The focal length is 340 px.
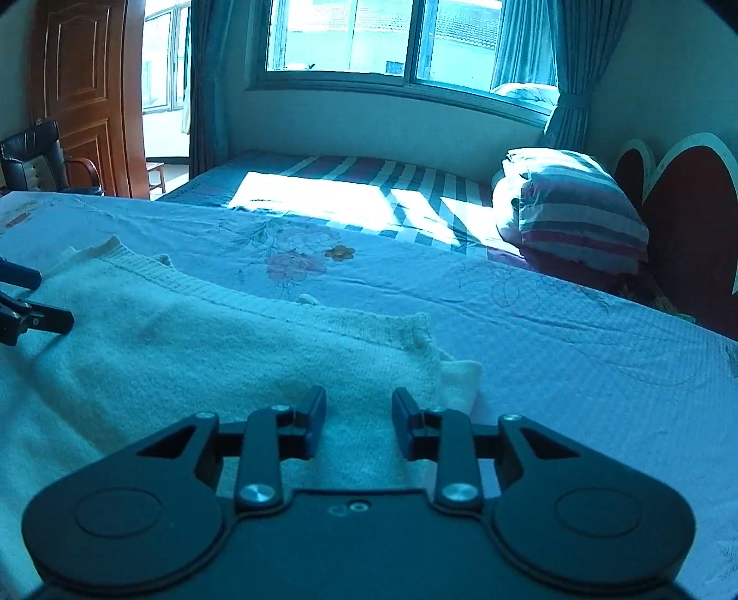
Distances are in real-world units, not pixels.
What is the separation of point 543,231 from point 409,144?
3.041 feet

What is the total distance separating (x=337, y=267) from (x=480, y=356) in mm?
155

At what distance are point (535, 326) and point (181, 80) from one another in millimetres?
4394

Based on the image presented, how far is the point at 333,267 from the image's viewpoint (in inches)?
12.44

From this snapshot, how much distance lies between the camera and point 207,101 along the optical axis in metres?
1.454

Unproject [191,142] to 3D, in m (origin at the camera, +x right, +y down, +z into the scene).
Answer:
(-0.971, -0.982, 1.605)

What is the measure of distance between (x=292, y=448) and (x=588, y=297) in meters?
0.363

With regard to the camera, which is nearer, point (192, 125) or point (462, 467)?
point (462, 467)

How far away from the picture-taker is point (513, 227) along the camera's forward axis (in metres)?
1.008

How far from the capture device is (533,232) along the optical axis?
93.7 centimetres

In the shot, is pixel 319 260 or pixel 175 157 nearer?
pixel 319 260

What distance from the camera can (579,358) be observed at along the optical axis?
242 millimetres

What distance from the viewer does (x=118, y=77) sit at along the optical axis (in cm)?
150.6

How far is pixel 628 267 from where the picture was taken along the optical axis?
892 mm

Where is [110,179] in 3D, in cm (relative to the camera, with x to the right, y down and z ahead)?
(-179.5, -96.7, 183.4)

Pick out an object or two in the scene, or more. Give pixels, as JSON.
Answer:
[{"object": "wooden door", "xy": [83, 88]}, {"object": "black chair", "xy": [38, 158]}]

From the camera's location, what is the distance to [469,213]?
1.187 metres

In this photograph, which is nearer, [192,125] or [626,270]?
[626,270]
